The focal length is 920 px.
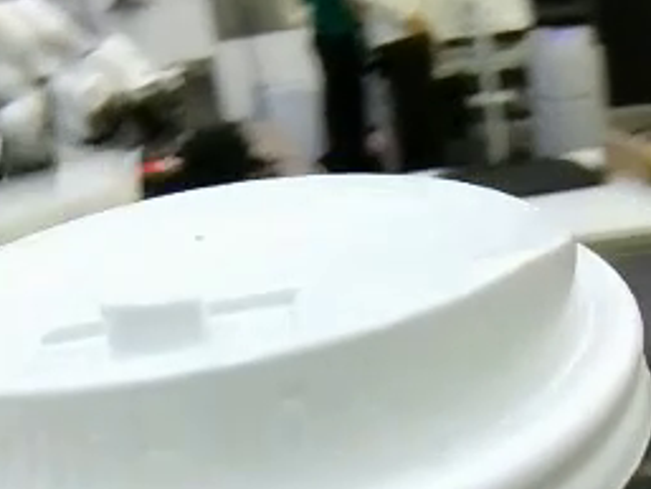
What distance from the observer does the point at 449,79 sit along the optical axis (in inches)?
193.54

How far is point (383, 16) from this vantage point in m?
4.232

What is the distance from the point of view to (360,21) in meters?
4.375

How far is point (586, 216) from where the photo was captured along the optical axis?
5.488ft

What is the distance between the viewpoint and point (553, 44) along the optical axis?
453.1cm

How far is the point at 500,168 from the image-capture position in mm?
2061

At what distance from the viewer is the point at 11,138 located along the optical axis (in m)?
2.211

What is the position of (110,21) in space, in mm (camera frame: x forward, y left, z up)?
(6130, 1437, 1563)

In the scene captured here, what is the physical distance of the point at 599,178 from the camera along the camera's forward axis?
1.900m

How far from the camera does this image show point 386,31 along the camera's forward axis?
13.960ft

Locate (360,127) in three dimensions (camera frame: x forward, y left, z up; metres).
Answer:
(4.851, -0.191, 0.617)
